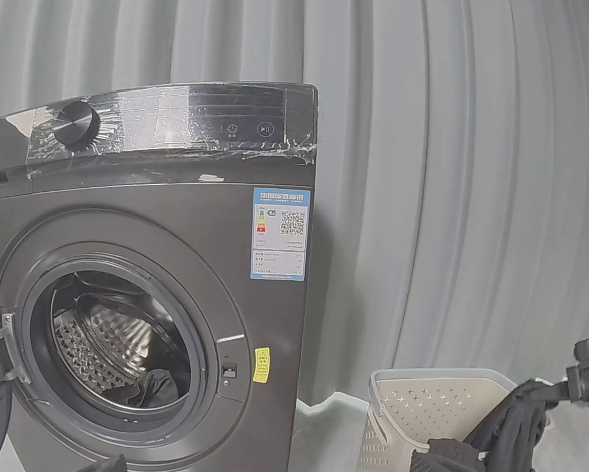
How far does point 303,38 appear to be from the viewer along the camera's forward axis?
918mm

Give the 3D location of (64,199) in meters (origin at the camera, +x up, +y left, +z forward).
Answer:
(0.064, 0.300, 0.335)

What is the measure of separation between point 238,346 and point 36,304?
331 mm

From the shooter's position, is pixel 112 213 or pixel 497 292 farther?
pixel 497 292

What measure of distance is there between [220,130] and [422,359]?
1037 millimetres

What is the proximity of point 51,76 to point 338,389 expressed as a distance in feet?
5.061

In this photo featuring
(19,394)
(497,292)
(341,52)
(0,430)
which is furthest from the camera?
(497,292)

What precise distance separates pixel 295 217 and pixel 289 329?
14.5 cm

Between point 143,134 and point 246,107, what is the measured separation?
125mm

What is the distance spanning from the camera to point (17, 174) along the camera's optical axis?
320 millimetres

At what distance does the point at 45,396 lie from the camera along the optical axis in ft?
1.186

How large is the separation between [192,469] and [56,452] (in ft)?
0.959

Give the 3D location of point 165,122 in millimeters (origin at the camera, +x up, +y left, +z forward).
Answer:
(141, 149, 337)

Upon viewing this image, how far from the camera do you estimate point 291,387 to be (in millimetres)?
387

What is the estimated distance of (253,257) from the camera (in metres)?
0.365

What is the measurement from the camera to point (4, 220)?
1.078 feet

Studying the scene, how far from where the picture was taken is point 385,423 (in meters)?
0.472

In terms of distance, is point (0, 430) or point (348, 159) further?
point (348, 159)

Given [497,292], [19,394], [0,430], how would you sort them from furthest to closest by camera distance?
1. [497,292]
2. [19,394]
3. [0,430]

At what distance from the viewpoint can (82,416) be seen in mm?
373

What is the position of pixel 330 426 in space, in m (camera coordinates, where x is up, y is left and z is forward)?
(-0.632, -0.137, 0.874)

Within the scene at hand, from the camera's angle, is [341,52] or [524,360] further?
[524,360]

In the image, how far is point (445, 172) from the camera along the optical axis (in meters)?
0.969
